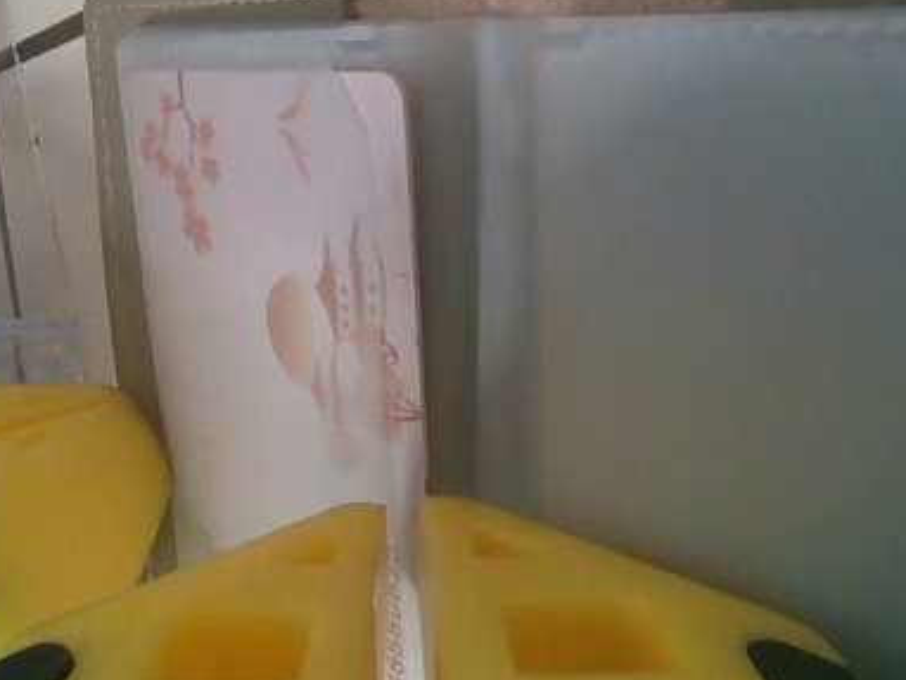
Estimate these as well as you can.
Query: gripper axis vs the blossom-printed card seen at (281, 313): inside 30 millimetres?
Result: Yep.
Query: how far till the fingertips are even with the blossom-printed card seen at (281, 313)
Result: Only counting the approach direction, the blossom-printed card seen at (281, 313) is forward of the fingertip plane by 2 centimetres.
